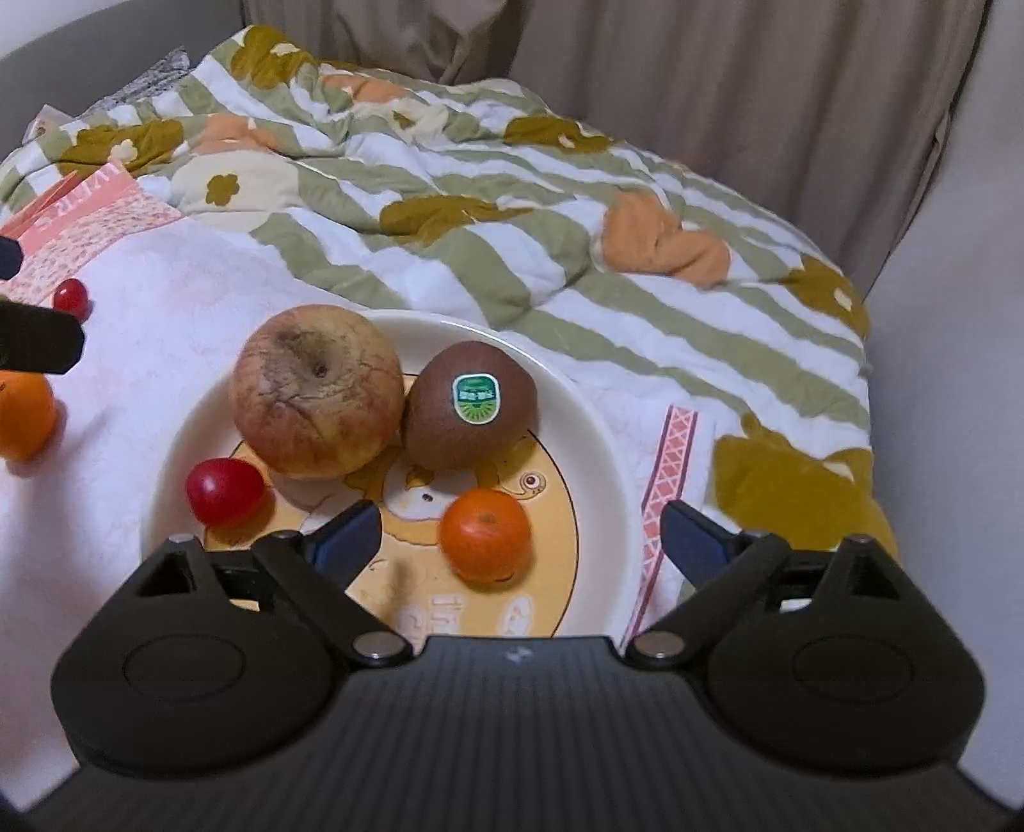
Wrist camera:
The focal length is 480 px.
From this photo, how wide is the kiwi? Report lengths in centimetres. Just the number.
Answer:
6.1
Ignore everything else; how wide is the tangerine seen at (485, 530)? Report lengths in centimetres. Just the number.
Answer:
3.5
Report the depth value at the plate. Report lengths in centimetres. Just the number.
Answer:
21.3
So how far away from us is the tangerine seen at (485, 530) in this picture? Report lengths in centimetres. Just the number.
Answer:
16.9
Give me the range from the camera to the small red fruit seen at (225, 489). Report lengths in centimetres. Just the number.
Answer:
16.0
